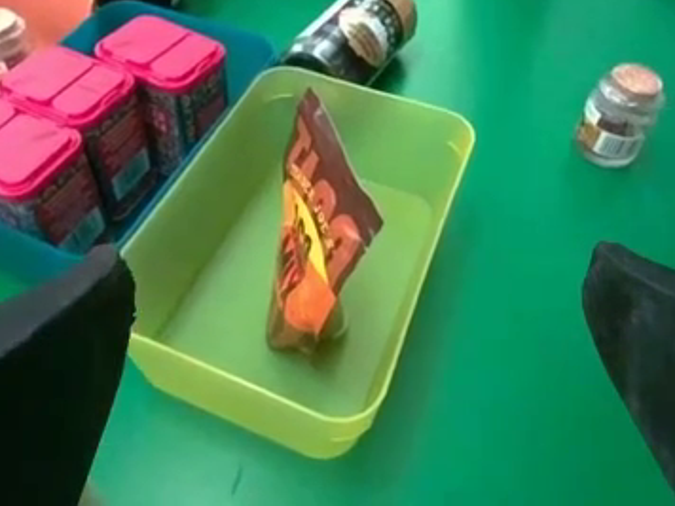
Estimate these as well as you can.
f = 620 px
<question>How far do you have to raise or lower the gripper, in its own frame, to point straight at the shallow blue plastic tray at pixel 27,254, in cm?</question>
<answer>8.5 down</answer>
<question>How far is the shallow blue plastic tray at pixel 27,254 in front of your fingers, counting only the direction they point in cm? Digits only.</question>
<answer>17.0</answer>
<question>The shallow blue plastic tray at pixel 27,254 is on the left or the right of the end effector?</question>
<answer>left</answer>
